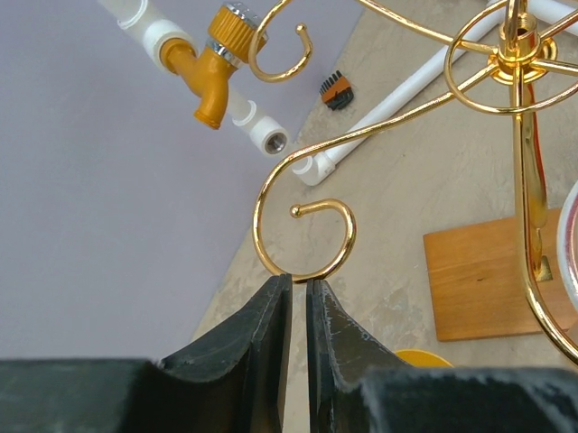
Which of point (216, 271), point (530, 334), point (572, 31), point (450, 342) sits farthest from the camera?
point (216, 271)

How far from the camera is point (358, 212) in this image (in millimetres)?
522

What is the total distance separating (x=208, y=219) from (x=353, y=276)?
0.721ft

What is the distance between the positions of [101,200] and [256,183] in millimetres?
224

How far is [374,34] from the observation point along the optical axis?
0.632 m

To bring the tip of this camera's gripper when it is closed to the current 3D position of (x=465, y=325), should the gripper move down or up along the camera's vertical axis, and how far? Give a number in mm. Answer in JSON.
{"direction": "down", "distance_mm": 87}

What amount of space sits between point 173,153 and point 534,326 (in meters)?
0.444

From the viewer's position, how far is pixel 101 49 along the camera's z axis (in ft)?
1.340

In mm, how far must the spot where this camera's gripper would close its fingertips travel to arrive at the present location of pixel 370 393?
117

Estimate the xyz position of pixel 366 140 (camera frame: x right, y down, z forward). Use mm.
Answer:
(113, -111, 559)

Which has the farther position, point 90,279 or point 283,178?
point 283,178

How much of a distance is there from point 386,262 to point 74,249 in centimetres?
35.8

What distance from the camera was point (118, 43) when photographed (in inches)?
16.45

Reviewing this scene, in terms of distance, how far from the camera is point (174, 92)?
18.70 inches

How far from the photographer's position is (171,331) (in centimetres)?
56.4

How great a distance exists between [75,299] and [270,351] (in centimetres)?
44.5

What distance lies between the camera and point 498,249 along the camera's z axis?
0.392 m

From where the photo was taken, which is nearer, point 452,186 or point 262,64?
point 452,186

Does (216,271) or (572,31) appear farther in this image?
(216,271)

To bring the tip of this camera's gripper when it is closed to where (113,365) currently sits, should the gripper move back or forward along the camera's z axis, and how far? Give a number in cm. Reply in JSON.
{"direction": "back", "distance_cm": 11.3}

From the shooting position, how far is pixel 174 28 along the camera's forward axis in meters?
0.328

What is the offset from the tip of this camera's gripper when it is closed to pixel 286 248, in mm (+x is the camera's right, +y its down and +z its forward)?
(-6, 21, 414)

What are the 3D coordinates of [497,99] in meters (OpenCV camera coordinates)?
(0.267, -0.150, 0.476)

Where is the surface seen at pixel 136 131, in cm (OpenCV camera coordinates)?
(-17.3, -9.7, 45.7)

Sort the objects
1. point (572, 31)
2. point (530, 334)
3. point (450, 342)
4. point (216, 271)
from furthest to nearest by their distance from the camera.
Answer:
point (216, 271) > point (572, 31) > point (450, 342) > point (530, 334)

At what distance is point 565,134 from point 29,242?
59.0cm

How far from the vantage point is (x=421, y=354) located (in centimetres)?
26.7
